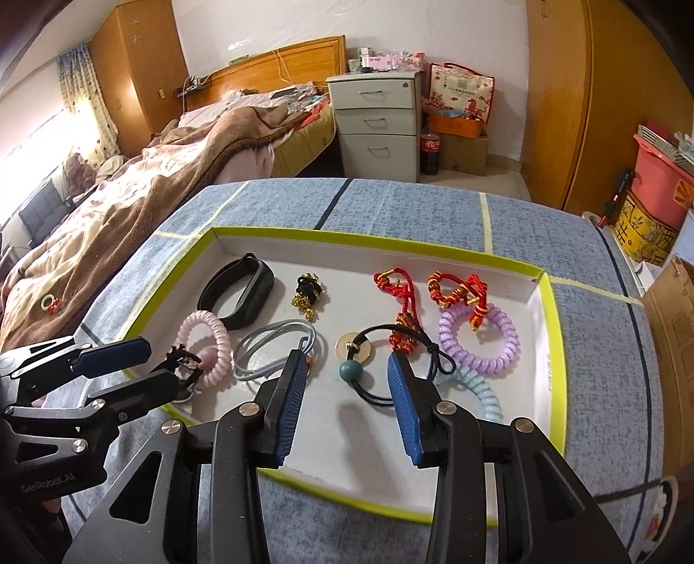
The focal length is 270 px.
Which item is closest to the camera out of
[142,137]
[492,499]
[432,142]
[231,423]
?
[231,423]

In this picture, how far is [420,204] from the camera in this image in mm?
246

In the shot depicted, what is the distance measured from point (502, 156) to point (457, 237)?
62.55 inches

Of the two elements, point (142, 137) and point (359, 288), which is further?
point (142, 137)

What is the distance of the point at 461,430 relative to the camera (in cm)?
6.6

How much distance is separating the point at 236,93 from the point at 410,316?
1.96 metres

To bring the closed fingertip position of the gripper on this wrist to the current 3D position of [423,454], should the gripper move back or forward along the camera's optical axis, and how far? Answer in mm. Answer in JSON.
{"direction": "back", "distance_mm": 65}

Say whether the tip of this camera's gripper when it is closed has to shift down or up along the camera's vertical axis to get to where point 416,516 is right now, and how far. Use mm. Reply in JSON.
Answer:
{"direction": "down", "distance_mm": 50}

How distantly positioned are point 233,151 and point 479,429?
81.2 cm

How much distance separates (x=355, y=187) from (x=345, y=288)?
15.0cm

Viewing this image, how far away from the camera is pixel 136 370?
153 mm

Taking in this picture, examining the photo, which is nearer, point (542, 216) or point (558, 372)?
point (558, 372)

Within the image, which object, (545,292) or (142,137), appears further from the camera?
(142,137)

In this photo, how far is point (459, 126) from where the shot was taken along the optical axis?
1.10 meters

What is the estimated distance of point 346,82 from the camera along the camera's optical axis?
0.91 meters

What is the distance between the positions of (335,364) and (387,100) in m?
1.18

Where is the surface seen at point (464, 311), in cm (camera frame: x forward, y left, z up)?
(16.0, -7.7, -1.3)

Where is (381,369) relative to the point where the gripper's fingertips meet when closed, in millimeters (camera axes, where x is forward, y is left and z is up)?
(20, -20, -8)

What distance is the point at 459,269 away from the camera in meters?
0.17

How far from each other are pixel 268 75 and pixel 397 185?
1.72 metres

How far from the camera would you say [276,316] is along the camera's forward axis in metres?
0.18

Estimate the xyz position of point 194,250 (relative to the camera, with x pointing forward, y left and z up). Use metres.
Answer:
(0.210, 0.134, 0.037)

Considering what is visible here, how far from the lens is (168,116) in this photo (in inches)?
57.08

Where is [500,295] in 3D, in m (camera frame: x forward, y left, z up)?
(0.166, -0.110, -0.003)

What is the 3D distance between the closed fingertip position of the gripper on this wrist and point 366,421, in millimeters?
34

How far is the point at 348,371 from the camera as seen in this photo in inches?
5.52

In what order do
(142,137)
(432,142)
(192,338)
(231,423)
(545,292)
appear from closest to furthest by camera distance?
(231,423), (545,292), (192,338), (432,142), (142,137)
